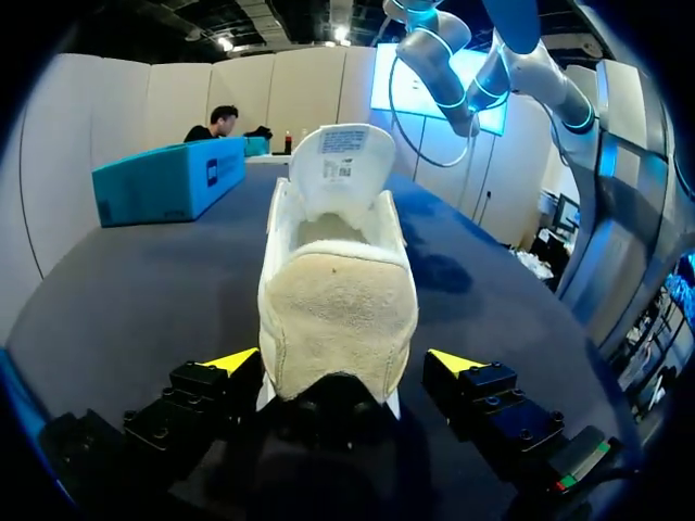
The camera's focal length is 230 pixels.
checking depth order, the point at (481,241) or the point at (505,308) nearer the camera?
the point at (505,308)
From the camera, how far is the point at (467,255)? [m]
0.360 metres
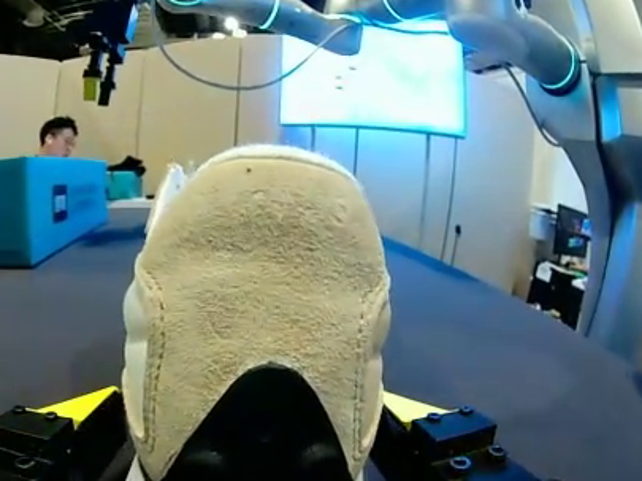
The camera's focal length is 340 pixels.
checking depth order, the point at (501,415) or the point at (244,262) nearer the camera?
the point at (244,262)
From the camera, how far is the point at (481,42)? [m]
0.416 metres
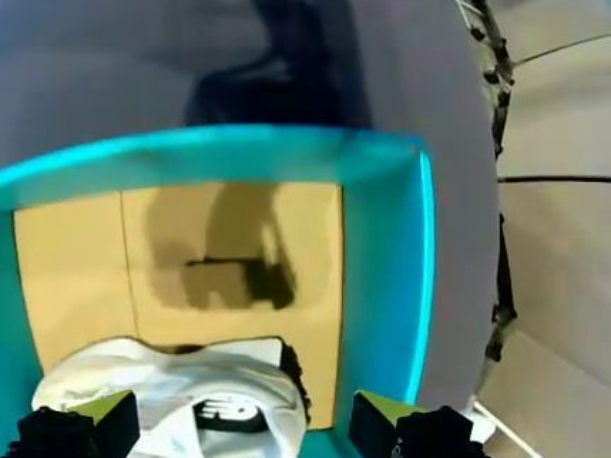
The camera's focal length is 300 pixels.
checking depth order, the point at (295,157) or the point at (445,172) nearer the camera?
the point at (295,157)
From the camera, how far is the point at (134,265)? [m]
0.253 metres
